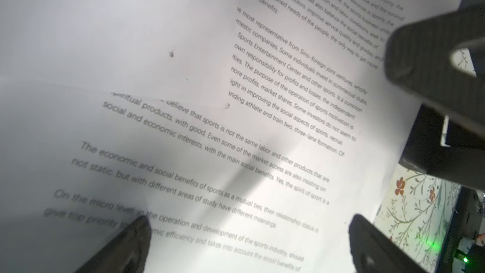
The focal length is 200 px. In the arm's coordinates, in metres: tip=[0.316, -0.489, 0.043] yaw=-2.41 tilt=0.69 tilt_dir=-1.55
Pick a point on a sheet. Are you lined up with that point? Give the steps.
Sheet: pixel (249, 181)
Spot straight below the gripper: (225, 207)
Error right in the image ≈ 0.016 m
Error up in the image ≈ 0.011 m
Image right, in the arm's axes = (cos(yaw), sin(yaw)) = (cos(-2.41), sin(-2.41)) = (-0.744, -0.668)
Image up, in the arm's axes = (-sin(yaw), cos(yaw)) = (0.668, -0.744)
Move = error right × image right + error up × image up = 0.016 × (-0.744, -0.668) + 0.011 × (0.668, -0.744) = (-0.005, -0.019) m
Target = tip + move = (0.316, -0.489) + (-0.005, -0.019) = (0.311, -0.508) m
Length of the move = √((-0.005)² + (-0.019)²) = 0.01965 m
Lined up (within 0.02 m)? 0.01965 < 0.02, so yes
